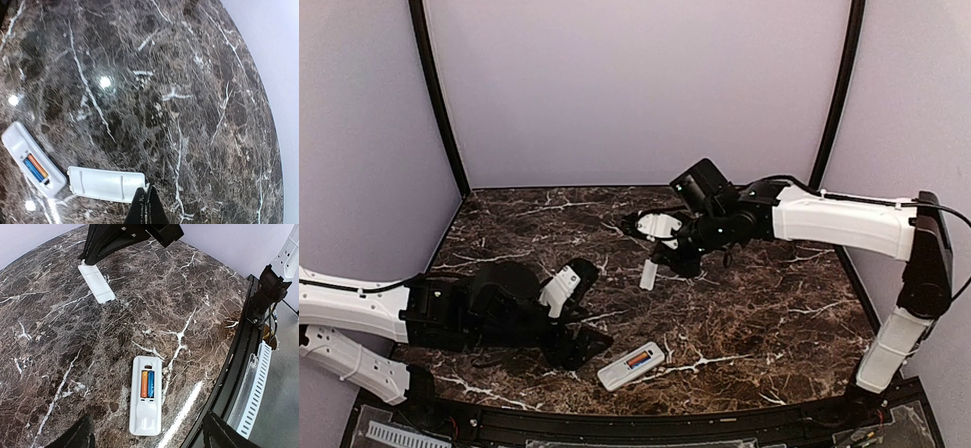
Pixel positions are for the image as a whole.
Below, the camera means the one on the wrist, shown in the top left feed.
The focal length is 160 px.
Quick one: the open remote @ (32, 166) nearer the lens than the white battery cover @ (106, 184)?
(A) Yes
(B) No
B
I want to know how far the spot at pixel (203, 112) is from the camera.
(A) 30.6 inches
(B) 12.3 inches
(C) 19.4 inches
B
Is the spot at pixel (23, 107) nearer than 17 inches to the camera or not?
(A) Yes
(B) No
A
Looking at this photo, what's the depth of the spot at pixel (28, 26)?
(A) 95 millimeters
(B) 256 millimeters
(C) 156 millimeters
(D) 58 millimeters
B
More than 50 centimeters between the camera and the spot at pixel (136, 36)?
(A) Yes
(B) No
B
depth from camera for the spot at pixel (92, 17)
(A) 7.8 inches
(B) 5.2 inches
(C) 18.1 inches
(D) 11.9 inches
D
